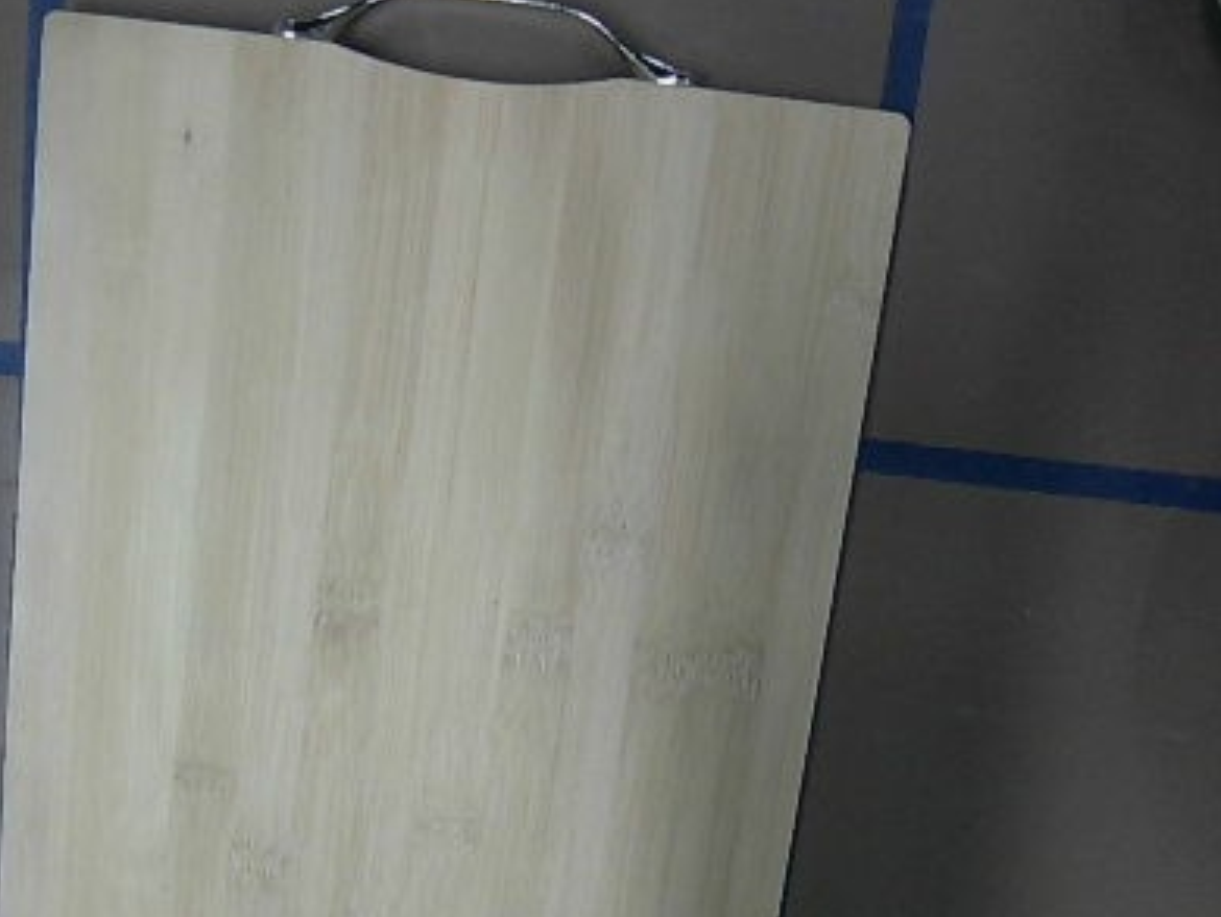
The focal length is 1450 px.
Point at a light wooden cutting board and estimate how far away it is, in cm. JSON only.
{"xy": [443, 420], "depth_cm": 42.1}
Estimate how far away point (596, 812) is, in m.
0.442
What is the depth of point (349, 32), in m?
0.407
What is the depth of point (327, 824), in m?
0.448
